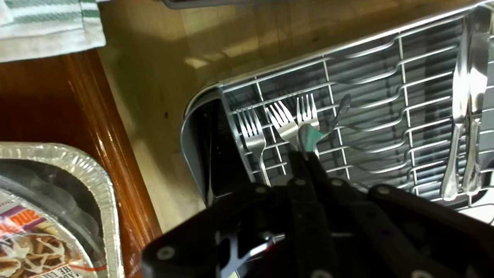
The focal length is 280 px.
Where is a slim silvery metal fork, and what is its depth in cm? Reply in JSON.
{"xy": [306, 116], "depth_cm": 37.1}
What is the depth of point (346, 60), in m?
0.354
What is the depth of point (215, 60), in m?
0.394
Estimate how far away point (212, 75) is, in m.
0.402
